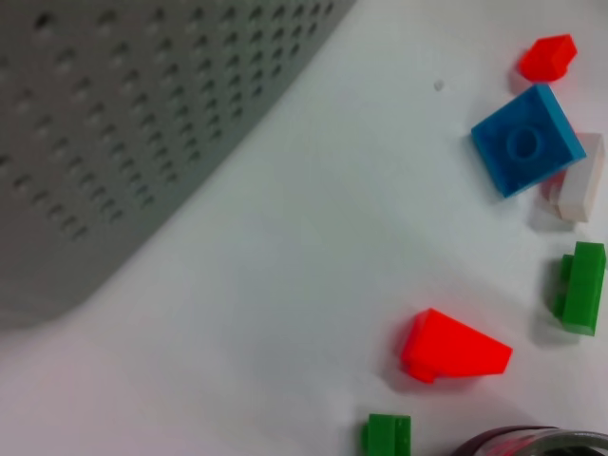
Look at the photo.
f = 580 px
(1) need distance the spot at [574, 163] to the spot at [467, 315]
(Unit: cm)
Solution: roughly 7.2 cm
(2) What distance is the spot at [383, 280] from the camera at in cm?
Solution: roughly 22.2 cm
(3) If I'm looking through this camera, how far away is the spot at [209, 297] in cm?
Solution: roughly 21.6 cm
